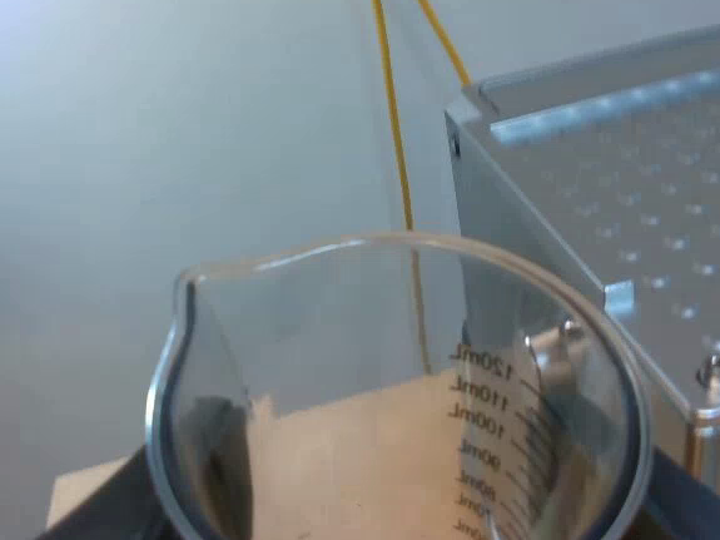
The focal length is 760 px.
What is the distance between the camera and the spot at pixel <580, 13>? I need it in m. 0.965 metres
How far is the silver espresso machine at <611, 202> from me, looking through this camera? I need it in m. 0.294 metres
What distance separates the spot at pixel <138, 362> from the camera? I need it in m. 1.118 metres
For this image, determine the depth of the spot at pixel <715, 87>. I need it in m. 0.366 metres
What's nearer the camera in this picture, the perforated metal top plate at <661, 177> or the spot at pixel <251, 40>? the perforated metal top plate at <661, 177>
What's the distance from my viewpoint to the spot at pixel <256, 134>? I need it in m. 1.026 metres
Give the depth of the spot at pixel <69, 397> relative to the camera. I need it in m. 1.124 metres
